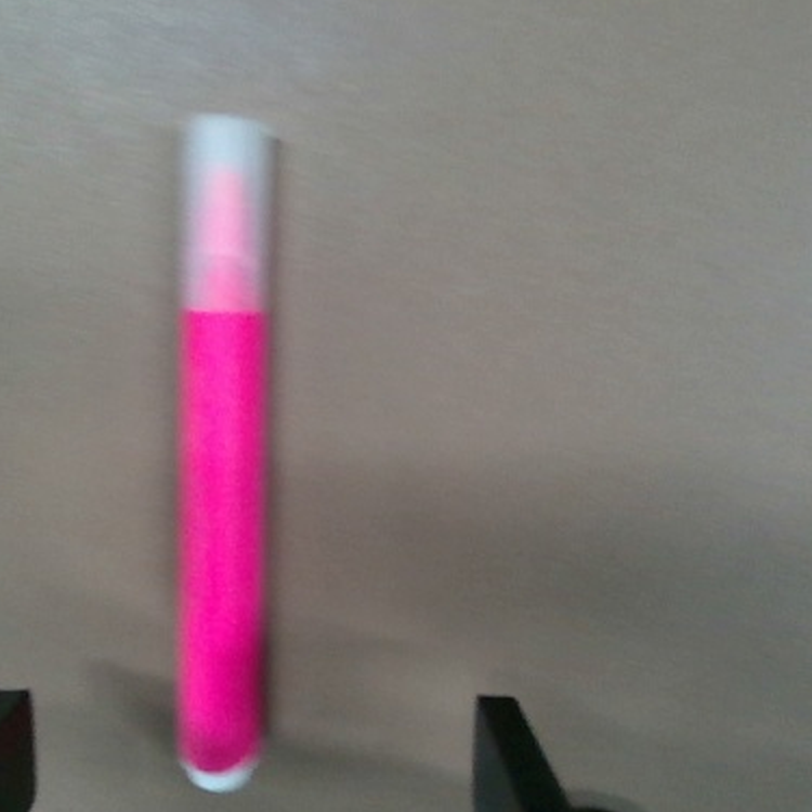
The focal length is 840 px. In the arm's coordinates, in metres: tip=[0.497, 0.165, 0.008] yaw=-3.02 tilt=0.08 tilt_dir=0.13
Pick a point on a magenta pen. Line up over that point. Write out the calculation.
Magenta pen: pixel (224, 527)
Going straight down, the gripper lands at: (268, 702)
Gap right in the picture ~ -0.007 m
Gap up in the picture ~ 0.039 m
Picture right, in the arm's axes = (cos(yaw), sin(yaw)) = (cos(-3.02), sin(-3.02)) = (-0.993, -0.121)
Picture up, in the arm's axes = (-sin(yaw), cos(yaw)) = (0.121, -0.993)
Move = gap right * picture right + gap up * picture up = -0.007 * (-0.993, -0.121) + 0.039 * (0.121, -0.993) = (0.012, -0.038) m
New position = tip + move = (0.497, 0.165) + (0.012, -0.038) = (0.509, 0.127) m
Length of the move = sqrt(0.012**2 + (-0.038)**2) = 0.040 m
Already lined up (within 0.02 m)? 0.040 >= 0.02, so no
